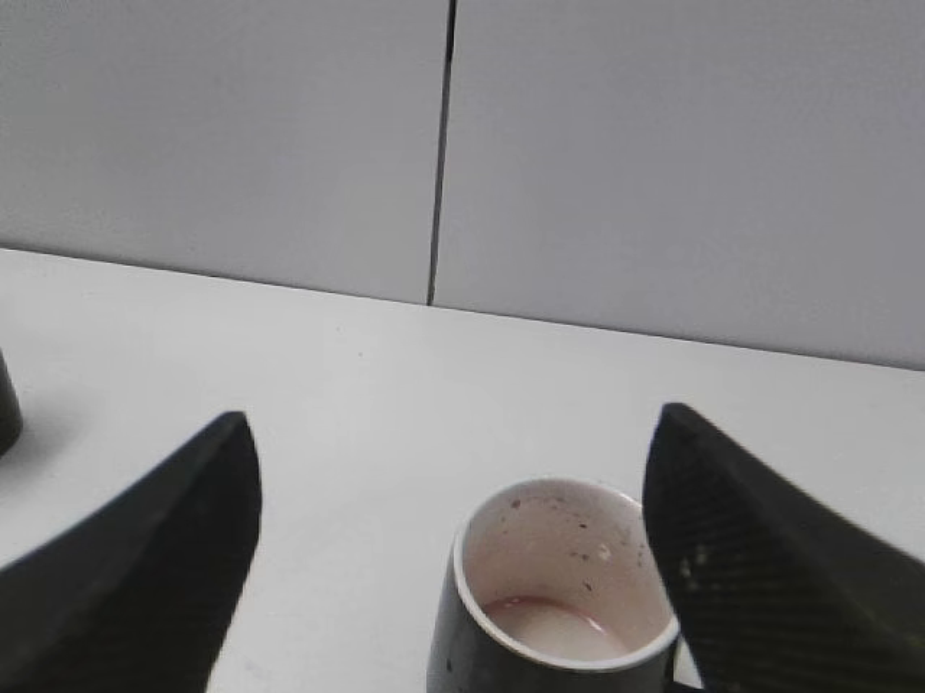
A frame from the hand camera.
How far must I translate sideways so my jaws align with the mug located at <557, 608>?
Should be 4.3 centimetres right.
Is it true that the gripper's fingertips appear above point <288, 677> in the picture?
Yes.
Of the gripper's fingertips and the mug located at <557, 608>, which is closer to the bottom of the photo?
The mug located at <557, 608> is nearer the bottom of the photo than the gripper's fingertips.
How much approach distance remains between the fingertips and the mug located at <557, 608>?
The mug located at <557, 608>: 12.1 centimetres.
